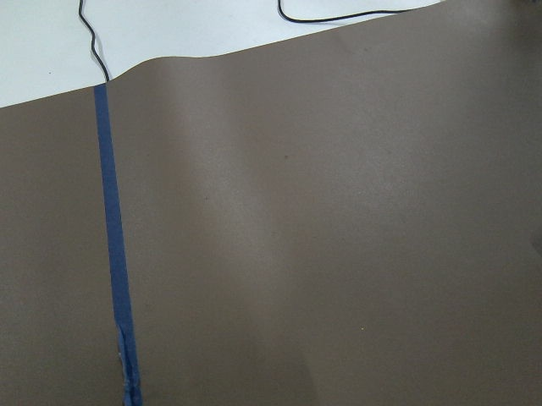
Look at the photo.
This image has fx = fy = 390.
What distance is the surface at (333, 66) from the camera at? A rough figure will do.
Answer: Maybe 314 mm.
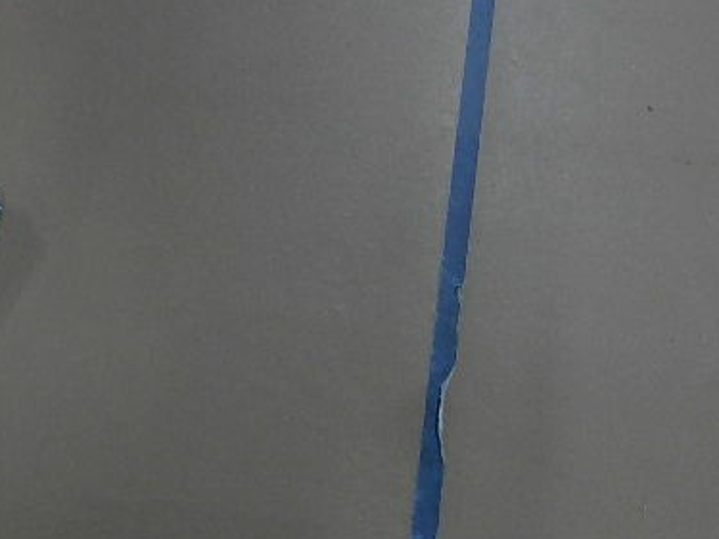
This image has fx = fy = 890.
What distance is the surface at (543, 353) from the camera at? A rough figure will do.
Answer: Maybe 354 mm.
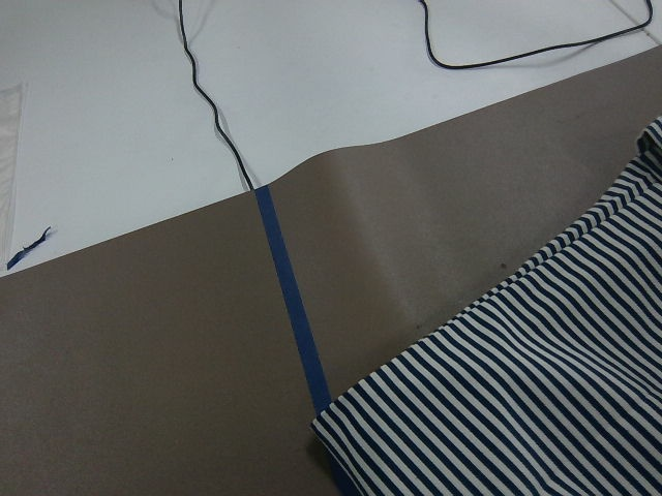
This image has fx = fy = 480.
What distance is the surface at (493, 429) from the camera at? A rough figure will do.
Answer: Maybe 210 mm.
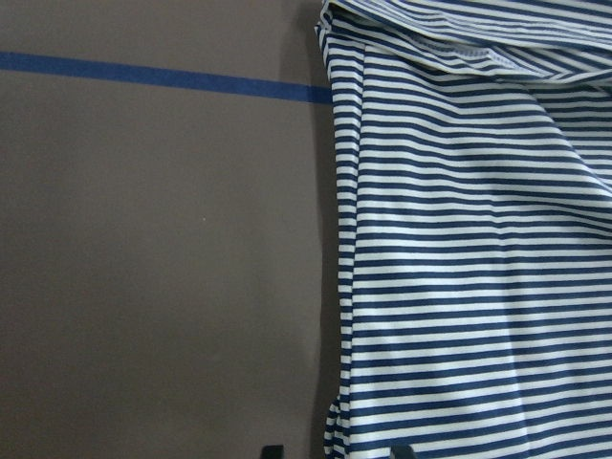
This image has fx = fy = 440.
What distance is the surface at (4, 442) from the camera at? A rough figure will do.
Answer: Maybe 184 mm.
